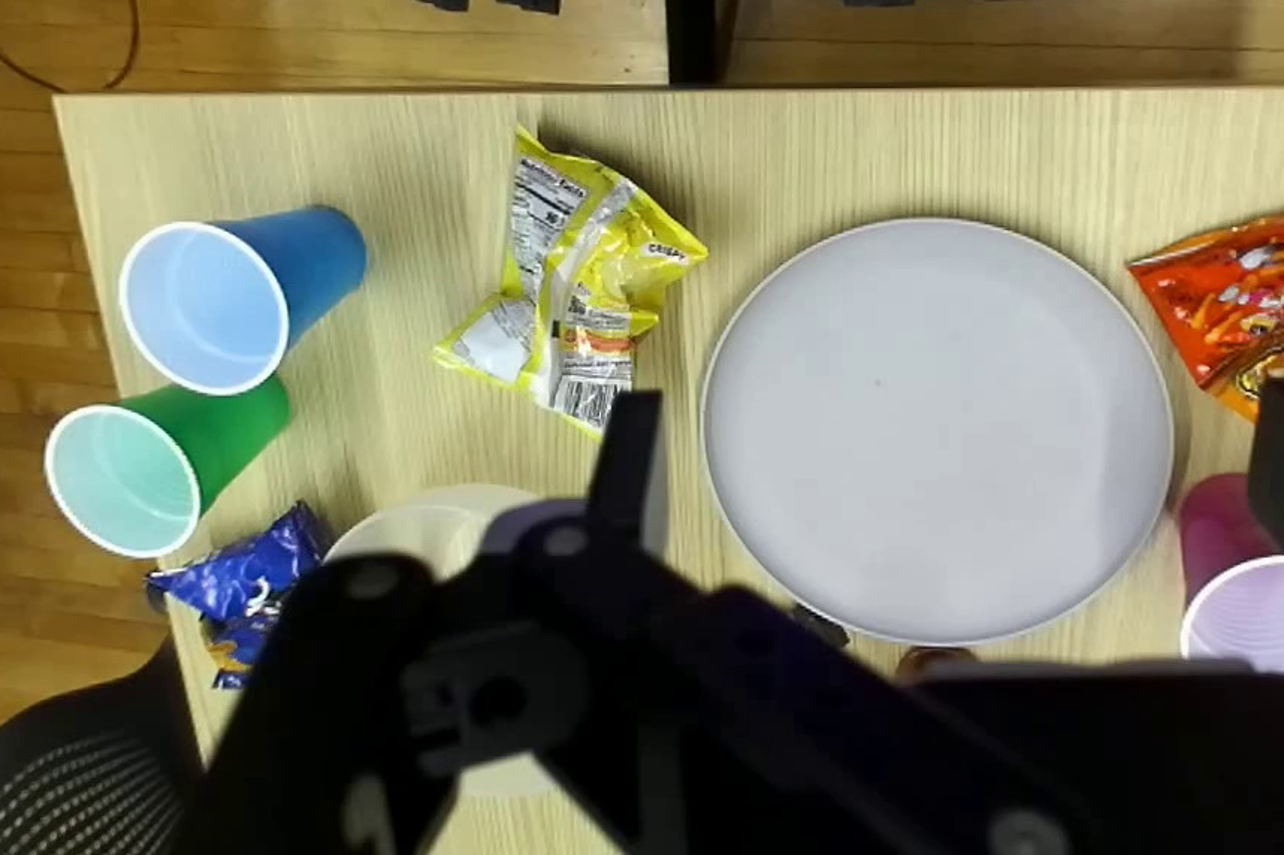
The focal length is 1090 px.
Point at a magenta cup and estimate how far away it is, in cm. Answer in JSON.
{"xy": [1260, 621], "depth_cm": 58.2}
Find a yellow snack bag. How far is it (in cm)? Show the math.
Pixel: (597, 259)
Opposite edges: (524, 392), (619, 176)
Span in pixels = √((619 - 524)² + (392 - 176)²) = 236 px
Actual span ≈ 13.0 cm
Depth = focal length × actual span / span in pixels = 1090 × 13.0 / 236 = 60.0 cm
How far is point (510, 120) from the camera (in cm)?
62.3
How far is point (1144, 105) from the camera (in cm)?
55.9
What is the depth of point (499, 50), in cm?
136.0
